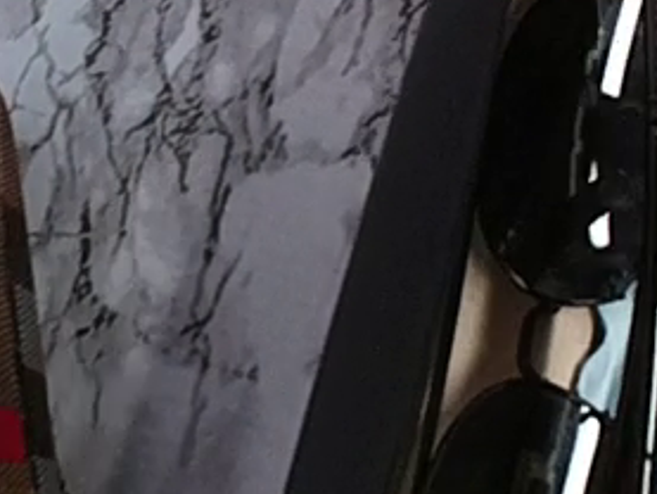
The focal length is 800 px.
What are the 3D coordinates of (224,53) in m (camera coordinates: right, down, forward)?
(-0.023, -0.043, 0.175)

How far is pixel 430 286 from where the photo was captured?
8.2 cm

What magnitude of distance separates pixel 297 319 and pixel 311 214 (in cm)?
2.2

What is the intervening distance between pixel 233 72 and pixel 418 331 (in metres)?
0.11

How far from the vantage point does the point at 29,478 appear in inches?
4.89

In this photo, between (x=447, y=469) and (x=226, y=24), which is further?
(x=226, y=24)

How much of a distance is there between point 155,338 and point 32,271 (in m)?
0.03

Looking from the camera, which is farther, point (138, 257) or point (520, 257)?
point (138, 257)

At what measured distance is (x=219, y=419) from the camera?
0.15 m

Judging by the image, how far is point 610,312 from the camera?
12.5 cm

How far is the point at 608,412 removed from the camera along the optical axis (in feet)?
0.39

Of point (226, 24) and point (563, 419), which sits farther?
point (226, 24)

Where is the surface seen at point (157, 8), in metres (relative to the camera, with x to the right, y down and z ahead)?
(-0.040, -0.056, 0.181)

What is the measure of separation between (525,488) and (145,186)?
3.85 inches

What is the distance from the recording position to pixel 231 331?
0.504 ft

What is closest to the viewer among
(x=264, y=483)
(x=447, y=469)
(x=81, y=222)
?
(x=447, y=469)

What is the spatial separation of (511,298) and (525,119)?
0.03m

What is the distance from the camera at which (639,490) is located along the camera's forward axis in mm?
106

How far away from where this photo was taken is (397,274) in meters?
0.09

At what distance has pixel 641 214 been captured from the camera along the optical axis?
4.77 inches

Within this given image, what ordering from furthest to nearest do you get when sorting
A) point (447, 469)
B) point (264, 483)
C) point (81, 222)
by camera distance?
point (81, 222)
point (264, 483)
point (447, 469)

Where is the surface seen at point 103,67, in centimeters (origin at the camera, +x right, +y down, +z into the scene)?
(-5.1, -4.1, 17.7)

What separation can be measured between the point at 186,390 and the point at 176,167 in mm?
47
